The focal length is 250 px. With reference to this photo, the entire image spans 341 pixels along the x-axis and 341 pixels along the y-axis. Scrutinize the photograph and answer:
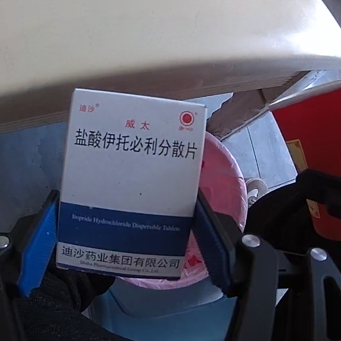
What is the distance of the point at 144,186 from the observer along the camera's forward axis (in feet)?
0.34

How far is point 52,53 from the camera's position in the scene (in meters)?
0.16

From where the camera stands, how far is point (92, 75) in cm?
16.4

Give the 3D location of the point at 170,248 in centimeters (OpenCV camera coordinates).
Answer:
(0.1, 3.6, 11.0)

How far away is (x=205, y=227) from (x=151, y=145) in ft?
0.13

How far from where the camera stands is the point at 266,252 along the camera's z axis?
78mm

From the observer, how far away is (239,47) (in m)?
0.20

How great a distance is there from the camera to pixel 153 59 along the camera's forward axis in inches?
6.95

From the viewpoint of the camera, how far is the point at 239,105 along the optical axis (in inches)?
19.57

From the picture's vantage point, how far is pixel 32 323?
161 millimetres

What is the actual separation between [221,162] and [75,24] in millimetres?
312

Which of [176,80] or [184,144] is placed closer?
[184,144]

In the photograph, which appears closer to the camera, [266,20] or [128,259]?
[128,259]

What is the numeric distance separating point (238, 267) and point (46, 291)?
0.23m

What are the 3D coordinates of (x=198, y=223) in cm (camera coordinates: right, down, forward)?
(1.2, 2.3, 10.6)

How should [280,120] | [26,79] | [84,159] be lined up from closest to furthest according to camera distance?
1. [84,159]
2. [280,120]
3. [26,79]

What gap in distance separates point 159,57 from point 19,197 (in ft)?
1.79
